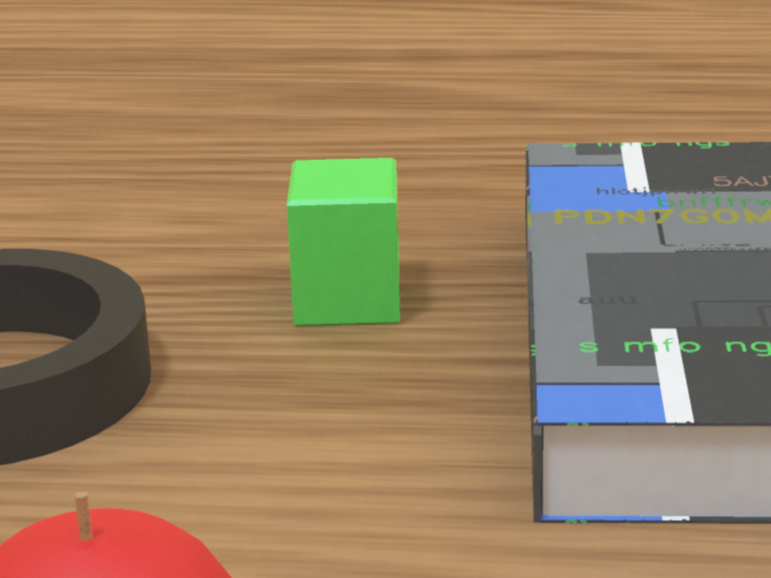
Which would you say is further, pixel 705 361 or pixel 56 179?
pixel 56 179

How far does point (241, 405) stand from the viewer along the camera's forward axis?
1.802ft

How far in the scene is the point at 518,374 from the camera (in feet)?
1.844

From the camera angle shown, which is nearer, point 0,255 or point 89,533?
point 89,533

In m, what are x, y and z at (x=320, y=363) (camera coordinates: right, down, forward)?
(-0.020, 0.023, 0.572)

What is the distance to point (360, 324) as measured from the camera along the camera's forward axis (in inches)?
23.47

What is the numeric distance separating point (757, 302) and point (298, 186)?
0.151 meters

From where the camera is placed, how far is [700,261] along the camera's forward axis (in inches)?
22.06

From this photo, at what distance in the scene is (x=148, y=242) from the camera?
2.180ft

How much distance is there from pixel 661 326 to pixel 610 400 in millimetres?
47

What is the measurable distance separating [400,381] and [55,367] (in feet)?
0.346

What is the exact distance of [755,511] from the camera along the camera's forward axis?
48.1 cm

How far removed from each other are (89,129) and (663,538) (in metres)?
0.384

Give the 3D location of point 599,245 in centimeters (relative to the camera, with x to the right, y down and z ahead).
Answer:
(6.7, -1.4, 57.4)

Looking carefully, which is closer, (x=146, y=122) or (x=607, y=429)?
(x=607, y=429)

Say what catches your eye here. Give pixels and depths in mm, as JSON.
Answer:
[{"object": "block", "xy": [344, 242], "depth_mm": 583}]

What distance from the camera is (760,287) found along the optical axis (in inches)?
21.34

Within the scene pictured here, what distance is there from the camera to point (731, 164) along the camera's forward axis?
634mm
